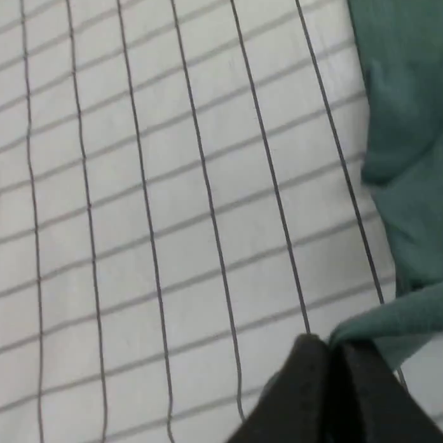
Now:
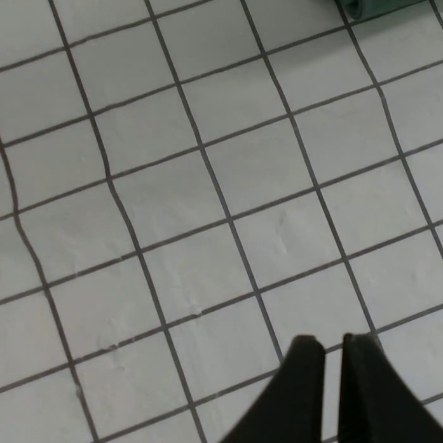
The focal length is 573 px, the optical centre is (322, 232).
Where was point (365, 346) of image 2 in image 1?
on the gripper
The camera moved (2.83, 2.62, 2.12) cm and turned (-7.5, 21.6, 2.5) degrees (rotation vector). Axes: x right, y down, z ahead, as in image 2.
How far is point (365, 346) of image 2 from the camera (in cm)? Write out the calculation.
In image 1: it moves with the camera, so can't triangulate
Depth by eye ≈ 10.8 cm
